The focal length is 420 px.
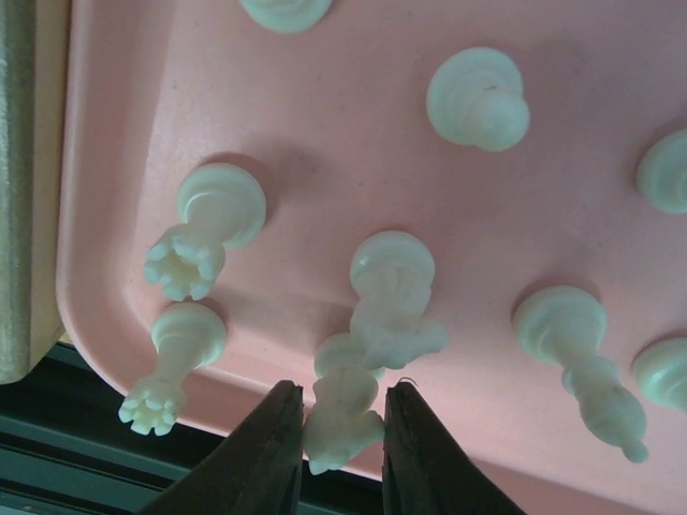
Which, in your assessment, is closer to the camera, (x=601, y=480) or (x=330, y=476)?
(x=601, y=480)

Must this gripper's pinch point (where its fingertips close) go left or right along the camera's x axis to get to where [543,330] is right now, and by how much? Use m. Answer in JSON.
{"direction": "right", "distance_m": 0.043}

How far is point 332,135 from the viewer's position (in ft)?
0.260

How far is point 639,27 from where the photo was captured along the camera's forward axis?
0.223ft

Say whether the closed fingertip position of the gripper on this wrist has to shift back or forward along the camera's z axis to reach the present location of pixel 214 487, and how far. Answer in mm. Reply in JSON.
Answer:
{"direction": "back", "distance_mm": 43}

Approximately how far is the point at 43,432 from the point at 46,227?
10.0 cm

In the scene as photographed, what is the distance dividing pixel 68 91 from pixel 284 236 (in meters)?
0.045

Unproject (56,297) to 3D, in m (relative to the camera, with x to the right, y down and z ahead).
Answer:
(-0.060, 0.009, 0.087)

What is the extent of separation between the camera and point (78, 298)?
0.090m

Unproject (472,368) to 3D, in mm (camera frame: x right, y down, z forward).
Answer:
(33, 29, 109)

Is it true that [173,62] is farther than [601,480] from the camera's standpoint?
No

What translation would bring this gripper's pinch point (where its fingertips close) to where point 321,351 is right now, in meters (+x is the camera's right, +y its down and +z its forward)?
(-0.007, -0.010, 0.010)

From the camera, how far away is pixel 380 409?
11.5 centimetres

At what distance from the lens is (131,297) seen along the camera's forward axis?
0.328 feet

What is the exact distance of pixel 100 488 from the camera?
0.501ft

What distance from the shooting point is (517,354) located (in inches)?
4.16

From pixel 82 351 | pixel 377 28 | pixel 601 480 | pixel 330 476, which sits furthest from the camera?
pixel 330 476

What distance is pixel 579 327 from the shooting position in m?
0.090

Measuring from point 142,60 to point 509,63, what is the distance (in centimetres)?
6.1

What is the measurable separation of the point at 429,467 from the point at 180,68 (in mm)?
78

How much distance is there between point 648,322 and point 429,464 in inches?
2.82

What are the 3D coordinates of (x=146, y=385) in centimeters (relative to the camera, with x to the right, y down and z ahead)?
(-4.0, 2.6, 8.4)

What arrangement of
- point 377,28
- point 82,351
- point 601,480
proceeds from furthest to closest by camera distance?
point 601,480 > point 82,351 > point 377,28

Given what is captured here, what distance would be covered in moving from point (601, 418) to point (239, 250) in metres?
0.077

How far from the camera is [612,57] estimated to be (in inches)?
2.77

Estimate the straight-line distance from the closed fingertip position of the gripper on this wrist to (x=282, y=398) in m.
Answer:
0.021

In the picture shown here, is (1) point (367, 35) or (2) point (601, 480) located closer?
(1) point (367, 35)
